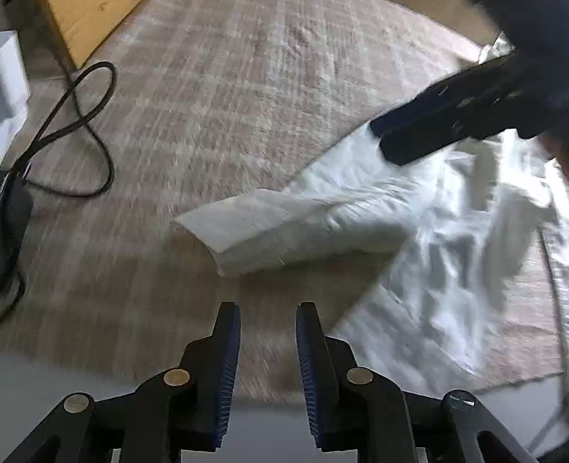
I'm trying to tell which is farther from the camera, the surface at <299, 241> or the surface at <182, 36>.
The surface at <182, 36>.

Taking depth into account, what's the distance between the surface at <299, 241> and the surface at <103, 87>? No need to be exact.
201 millimeters.

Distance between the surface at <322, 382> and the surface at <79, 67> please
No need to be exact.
298 millimeters.

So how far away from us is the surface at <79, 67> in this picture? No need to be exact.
225 millimeters.

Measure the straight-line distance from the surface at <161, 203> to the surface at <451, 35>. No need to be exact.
536 millimeters.

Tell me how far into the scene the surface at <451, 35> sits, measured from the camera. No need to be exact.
444 millimeters.

